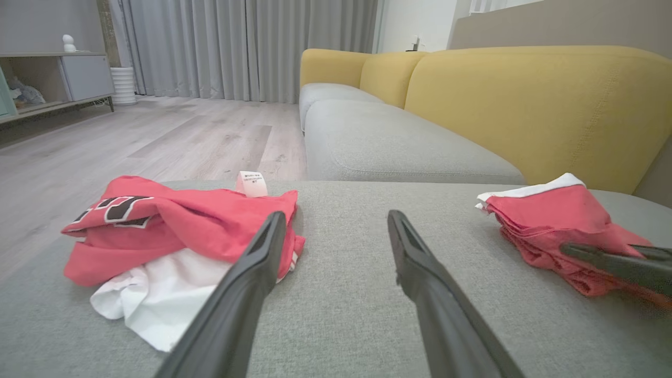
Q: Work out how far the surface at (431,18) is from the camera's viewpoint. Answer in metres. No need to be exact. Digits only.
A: 1.9
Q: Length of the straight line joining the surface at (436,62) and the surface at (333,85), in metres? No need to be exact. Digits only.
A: 1.3
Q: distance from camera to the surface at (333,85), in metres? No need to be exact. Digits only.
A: 2.4
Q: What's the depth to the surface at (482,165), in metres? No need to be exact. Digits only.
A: 0.7
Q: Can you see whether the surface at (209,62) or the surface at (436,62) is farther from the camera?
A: surface at (209,62)
